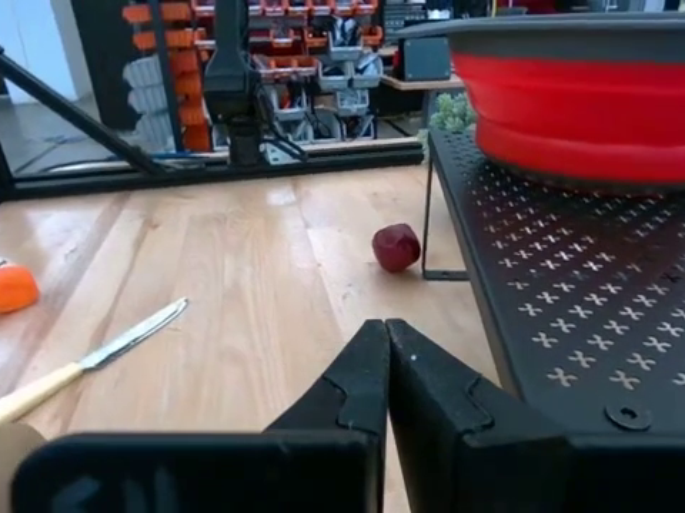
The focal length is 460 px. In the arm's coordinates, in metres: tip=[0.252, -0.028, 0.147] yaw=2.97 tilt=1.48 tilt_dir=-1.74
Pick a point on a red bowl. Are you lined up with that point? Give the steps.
Red bowl: pixel (621, 100)
Where the gripper would land if lowered straight down: below the picture
Error right in the picture: about 0.115 m
Error up in the picture: about 0.117 m
Picture right, in the arm's axes = (cos(yaw), sin(yaw)) = (cos(2.97), sin(2.97)) = (-0.985, 0.171)
Picture up, in the arm's axes = (-sin(yaw), cos(yaw)) = (-0.171, -0.985)
Move = error right * picture right + error up * picture up = 0.115 * (-0.985, 0.171) + 0.117 * (-0.171, -0.985) = (-0.133, -0.096) m
Target = tip + move = (0.252, -0.028) + (-0.133, -0.096) = (0.119, -0.124) m
Distance to move = sqrt((-0.133)^2 + (-0.096)^2) = 0.164 m
Lined up (within 0.02 m)? 0.164 >= 0.02, so no
